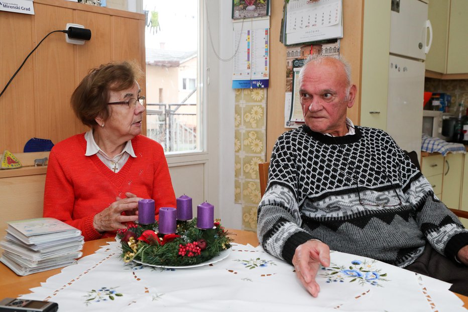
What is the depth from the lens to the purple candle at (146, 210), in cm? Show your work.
Edges: (146, 199), (146, 224)
Actual span across the line of sight ≈ 6.8 cm
Span in the image = 224 - 199 = 25 px
Focal length ≈ 400 px
Distance = focal length × actual span / span in the image = 400 × 6.8 / 25 = 108.8 cm
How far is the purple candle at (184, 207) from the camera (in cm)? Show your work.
Edges: (184, 194), (184, 221)
Actual span across the line of sight ≈ 7.0 cm
Span in the image = 221 - 194 = 27 px
Distance = focal length × actual span / span in the image = 400 × 7.0 / 27 = 103.7 cm
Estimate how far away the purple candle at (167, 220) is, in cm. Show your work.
Edges: (167, 207), (167, 234)
Actual span across the line of sight ≈ 6.8 cm
Span in the image = 234 - 207 = 27 px
Distance = focal length × actual span / span in the image = 400 × 6.8 / 27 = 100.7 cm
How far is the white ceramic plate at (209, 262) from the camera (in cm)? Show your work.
Edges: (132, 261), (231, 250)
Actual span across the line of sight ≈ 25.0 cm
Span in the image = √((231 - 132)² + (261 - 250)²) = 100 px
Distance = focal length × actual span / span in the image = 400 × 25.0 / 100 = 100.0 cm
